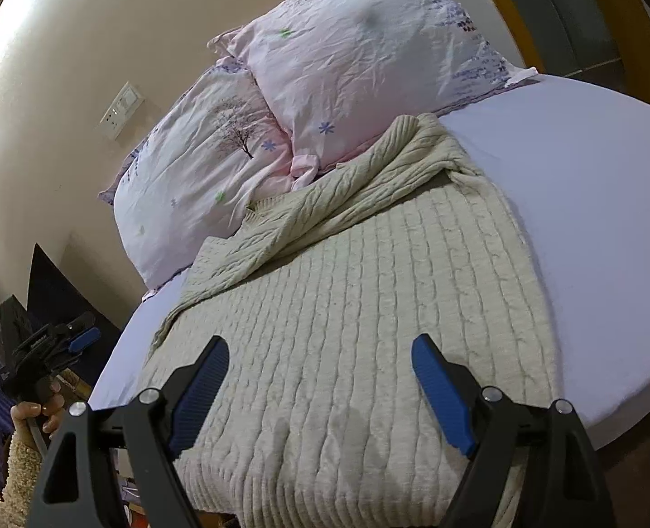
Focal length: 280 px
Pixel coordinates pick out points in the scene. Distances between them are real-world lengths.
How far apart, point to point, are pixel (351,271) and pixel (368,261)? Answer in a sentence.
A straight line from pixel (351,271) to pixel (368,261) would be 1.6 centimetres long.
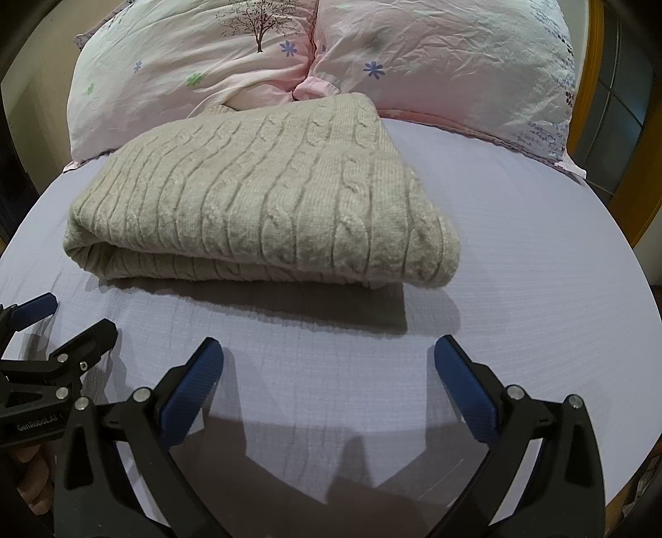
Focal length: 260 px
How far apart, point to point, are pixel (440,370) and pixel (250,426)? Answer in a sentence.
A straight line from pixel (440,370) to pixel (250,426) would be 8.7 centimetres long.
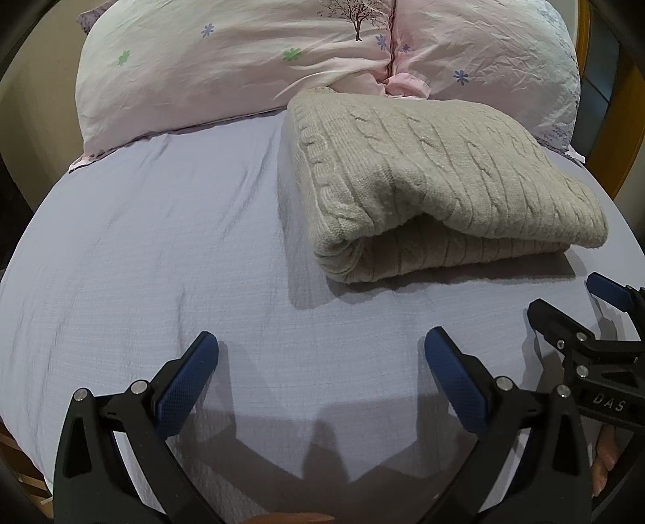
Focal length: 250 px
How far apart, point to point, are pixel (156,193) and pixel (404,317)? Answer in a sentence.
A straight line from pixel (156,193) to pixel (404,317) would be 22.5 centimetres long.
